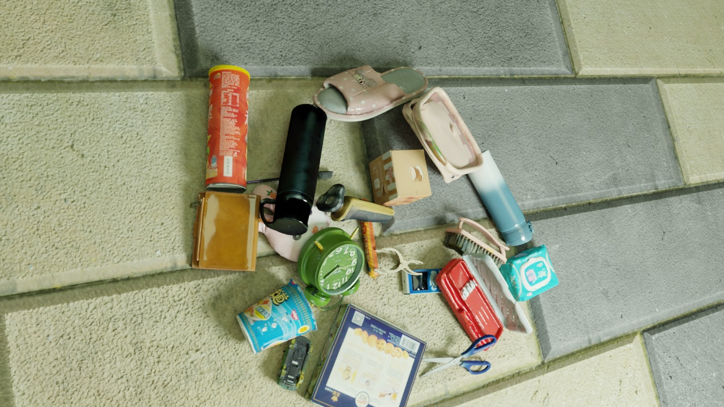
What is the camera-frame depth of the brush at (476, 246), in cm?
109.0
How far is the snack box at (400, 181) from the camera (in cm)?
101.8
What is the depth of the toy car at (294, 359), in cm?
88.9
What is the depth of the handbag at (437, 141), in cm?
100.6
